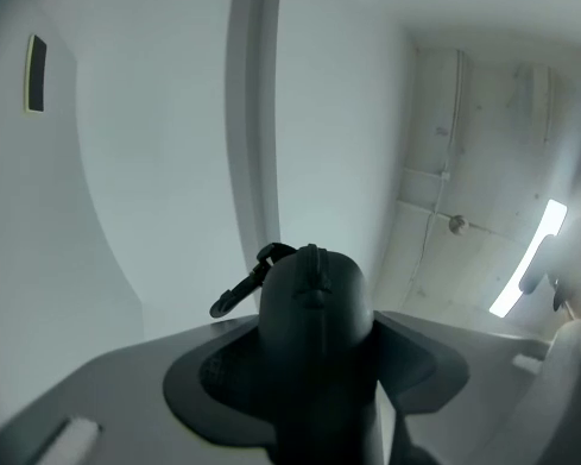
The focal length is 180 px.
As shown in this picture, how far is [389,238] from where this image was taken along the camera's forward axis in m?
2.10

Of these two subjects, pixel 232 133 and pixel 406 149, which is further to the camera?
pixel 406 149

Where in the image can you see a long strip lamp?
(551, 219)

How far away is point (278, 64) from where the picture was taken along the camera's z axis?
1.902 feet

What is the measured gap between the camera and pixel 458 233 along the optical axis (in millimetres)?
1262

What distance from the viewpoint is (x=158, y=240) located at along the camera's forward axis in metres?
0.73

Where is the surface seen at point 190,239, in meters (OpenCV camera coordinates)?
(-0.480, 0.035, 0.828)

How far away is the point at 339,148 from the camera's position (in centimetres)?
98.5

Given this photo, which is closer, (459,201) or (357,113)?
(357,113)

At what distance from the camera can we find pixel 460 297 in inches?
61.95

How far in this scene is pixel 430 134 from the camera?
1.34 meters

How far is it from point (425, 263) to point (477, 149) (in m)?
1.48

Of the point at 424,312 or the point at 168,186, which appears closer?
the point at 168,186

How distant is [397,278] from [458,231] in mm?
1148

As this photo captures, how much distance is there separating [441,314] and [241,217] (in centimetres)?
274.5

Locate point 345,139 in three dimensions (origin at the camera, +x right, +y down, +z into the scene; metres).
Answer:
(0.322, -0.574, 0.985)

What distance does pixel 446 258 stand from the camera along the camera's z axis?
1.64 metres

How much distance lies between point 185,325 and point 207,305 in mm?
190
